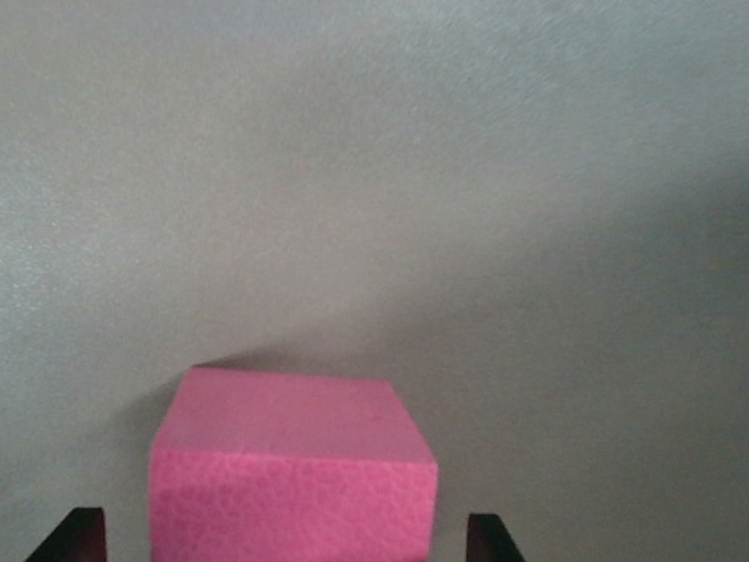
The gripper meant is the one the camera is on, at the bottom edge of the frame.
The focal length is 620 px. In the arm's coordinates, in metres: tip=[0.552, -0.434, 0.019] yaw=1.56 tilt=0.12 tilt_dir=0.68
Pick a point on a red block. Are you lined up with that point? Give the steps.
Red block: pixel (291, 543)
Going straight down, the gripper lands at: (286, 544)
Gap right in the picture ≈ 0.001 m
Gap up in the picture ≈ 0.019 m
Picture right, in the arm's axes = (cos(yaw), sin(yaw)) = (cos(1.56), sin(1.56)) = (0.011, 1.000)
Picture up, in the arm's axes = (-sin(yaw), cos(yaw)) = (-1.000, 0.011)
Move = gap right * picture right + gap up * picture up = 0.001 * (0.011, 1.000) + 0.019 * (-1.000, 0.011) = (-0.019, 0.001) m
Target = tip + move = (0.552, -0.434) + (-0.019, 0.001) = (0.533, -0.433) m
Distance to move = sqrt((-0.019)^2 + 0.001^2) = 0.019 m
Lined up (within 0.02 m)? 0.019 < 0.02, so yes
